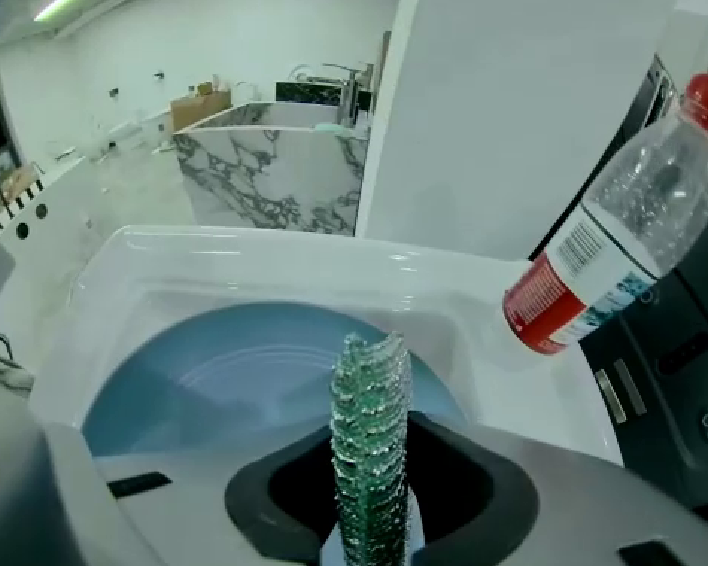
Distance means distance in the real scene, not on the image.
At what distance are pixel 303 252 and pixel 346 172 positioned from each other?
0.381m

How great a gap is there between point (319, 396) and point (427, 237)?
0.700 ft

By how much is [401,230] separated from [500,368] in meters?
0.182

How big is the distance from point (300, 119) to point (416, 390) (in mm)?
940

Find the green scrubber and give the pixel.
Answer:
(368,393)

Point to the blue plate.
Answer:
(200, 365)

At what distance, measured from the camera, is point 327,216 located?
1.957 feet

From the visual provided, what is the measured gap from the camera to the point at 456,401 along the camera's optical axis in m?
0.142

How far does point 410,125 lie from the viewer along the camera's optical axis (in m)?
0.175

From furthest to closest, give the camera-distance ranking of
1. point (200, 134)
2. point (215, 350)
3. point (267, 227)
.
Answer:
point (267, 227), point (200, 134), point (215, 350)

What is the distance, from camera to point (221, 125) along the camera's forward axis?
0.555 m

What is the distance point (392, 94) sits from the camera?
6.35 inches

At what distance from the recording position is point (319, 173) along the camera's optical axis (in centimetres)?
50.8

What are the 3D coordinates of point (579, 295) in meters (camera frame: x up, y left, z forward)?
(-0.004, -0.125, 0.089)

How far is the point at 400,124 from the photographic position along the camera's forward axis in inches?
6.89

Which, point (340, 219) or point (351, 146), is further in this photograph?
point (340, 219)

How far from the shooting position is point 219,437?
0.373 feet

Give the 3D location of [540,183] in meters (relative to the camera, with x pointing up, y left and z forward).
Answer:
(0.118, -0.205, 0.194)

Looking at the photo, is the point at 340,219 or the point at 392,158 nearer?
the point at 392,158
